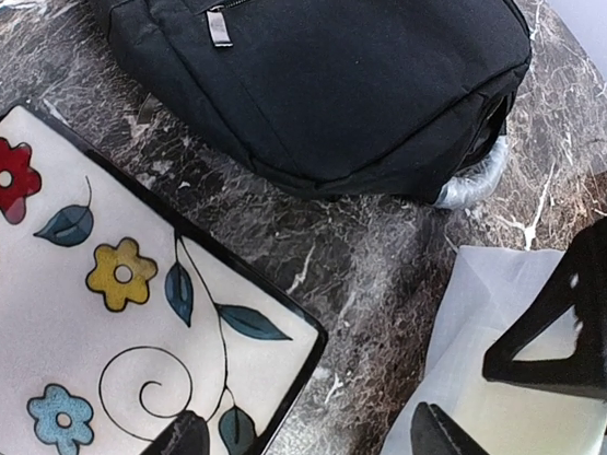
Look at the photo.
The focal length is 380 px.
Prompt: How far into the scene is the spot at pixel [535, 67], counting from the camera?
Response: roughly 34.5 cm

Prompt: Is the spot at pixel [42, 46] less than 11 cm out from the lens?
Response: no

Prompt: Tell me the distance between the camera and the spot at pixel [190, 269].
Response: roughly 16.9 cm

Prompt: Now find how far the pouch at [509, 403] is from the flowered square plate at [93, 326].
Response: roughly 20.4 cm

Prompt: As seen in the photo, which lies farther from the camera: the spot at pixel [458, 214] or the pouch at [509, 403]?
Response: the spot at pixel [458, 214]

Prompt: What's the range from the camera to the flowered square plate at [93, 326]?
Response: roughly 15.3 cm

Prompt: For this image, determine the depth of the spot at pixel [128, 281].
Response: roughly 16.2 cm

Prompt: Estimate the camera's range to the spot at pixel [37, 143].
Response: roughly 15.4 cm

